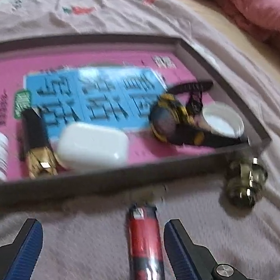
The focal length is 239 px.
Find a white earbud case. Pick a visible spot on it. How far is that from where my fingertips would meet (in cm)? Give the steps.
Where the fingertips would meet: at (105, 223), depth ≈ 13.1 cm
White earbud case: at (92, 146), depth ≈ 18.3 cm
Ahead = object depth - fingertip depth = 18.3 - 13.1 = 5.2 cm
Right of the fingertips ≈ -1.0 cm
Down from the fingertips ≈ -4.6 cm
Total distance = sqrt(ahead^2 + right^2 + down^2) = sqrt(5.2^2 + (-1.0)^2 + (-4.6)^2) = 7.0 cm
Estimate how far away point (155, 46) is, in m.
0.333
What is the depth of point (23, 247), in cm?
9.0
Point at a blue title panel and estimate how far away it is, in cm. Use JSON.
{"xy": [93, 92], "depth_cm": 25.8}
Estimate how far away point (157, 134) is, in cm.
21.7
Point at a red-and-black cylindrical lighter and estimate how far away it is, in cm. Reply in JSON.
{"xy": [146, 258], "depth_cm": 15.5}
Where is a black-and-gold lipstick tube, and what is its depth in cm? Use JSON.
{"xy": [37, 147], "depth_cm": 17.7}
